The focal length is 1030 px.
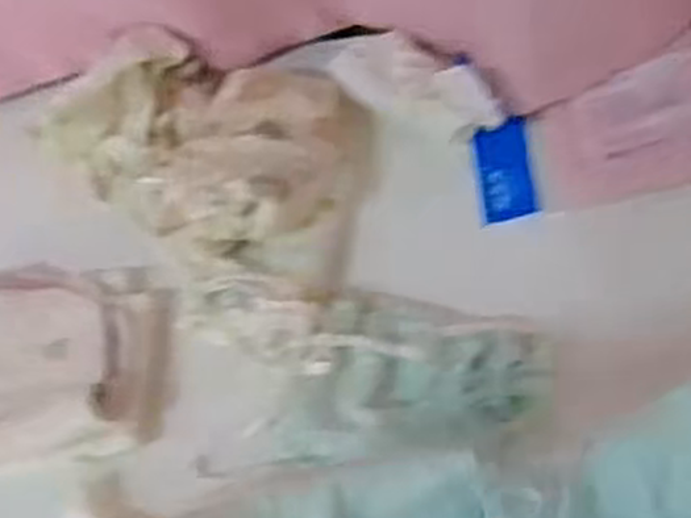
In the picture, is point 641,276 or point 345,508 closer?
point 345,508

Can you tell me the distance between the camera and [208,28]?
0.815 meters

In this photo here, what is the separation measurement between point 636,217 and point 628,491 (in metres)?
0.345

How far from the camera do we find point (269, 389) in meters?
0.673

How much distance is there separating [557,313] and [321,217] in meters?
0.180

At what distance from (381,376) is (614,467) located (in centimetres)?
25.7

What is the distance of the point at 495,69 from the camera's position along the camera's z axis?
756 millimetres

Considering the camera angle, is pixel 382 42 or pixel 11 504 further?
pixel 382 42

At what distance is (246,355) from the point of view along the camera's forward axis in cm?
68.4

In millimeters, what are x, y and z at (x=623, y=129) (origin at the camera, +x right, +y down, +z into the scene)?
(195, -92, 716)

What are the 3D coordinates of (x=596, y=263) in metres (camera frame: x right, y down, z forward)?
(0.179, 0.002, 0.721)

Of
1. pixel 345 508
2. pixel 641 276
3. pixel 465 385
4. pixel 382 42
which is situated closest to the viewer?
pixel 345 508

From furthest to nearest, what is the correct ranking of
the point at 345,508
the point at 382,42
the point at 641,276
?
the point at 382,42 → the point at 641,276 → the point at 345,508

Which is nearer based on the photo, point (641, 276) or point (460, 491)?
point (460, 491)

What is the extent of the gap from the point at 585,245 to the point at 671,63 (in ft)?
0.479

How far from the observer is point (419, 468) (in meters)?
0.382

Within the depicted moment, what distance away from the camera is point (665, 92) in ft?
2.345

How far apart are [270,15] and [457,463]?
1.629 ft

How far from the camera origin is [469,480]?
387 mm

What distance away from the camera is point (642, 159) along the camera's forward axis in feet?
2.324

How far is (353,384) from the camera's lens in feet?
2.139

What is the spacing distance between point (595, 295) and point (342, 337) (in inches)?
7.54

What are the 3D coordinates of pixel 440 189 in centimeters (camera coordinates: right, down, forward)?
(6.7, -4.8, 72.9)
